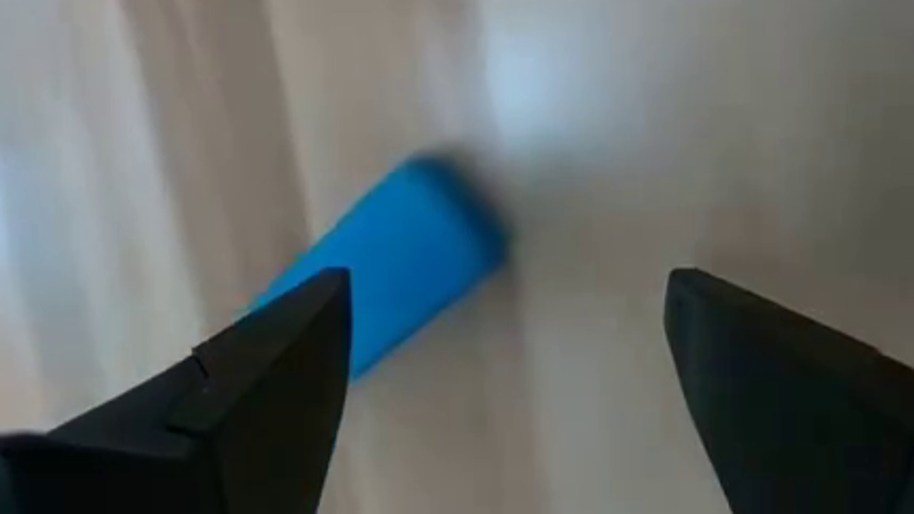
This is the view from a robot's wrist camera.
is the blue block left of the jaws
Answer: Yes.
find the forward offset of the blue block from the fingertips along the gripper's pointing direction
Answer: 1.7 centimeters.
